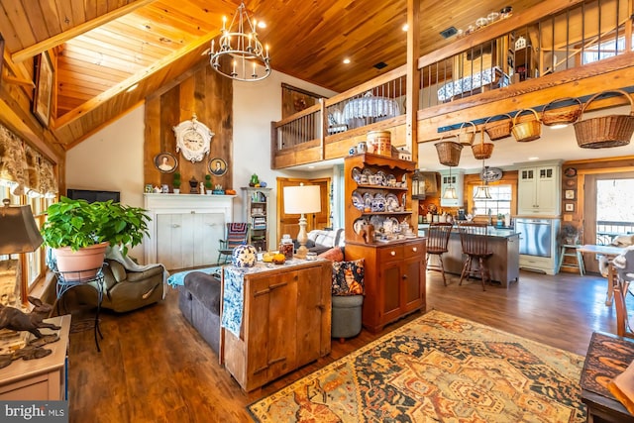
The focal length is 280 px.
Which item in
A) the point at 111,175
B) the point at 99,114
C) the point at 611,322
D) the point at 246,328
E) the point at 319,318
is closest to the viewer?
the point at 246,328

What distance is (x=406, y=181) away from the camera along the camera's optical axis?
3650 mm

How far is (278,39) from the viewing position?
5652 millimetres

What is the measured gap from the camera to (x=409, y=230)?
3.50m

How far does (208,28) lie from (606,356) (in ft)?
16.5

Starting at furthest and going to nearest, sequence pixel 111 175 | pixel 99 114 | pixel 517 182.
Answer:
pixel 517 182, pixel 111 175, pixel 99 114

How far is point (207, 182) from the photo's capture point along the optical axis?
594 cm

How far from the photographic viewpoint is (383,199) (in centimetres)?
339

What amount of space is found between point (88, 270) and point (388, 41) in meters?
6.26

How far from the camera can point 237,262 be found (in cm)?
208

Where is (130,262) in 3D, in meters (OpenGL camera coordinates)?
(-2.26, -0.61, -3.37)

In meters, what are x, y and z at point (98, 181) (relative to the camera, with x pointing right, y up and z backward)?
(-3.77, 0.51, -4.81)

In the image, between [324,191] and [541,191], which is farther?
[324,191]

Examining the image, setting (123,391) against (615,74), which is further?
(615,74)

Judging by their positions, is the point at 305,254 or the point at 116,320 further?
the point at 116,320

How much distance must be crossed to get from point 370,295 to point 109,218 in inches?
95.2

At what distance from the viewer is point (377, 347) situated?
2572mm

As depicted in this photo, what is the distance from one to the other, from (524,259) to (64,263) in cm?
726

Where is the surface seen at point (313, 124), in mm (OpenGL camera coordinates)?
(-84, 2123, -6785)

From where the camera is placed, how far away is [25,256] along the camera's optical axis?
233cm

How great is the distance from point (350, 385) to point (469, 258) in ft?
11.6

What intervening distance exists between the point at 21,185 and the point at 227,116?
4994 mm

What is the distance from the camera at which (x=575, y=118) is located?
91.1 inches
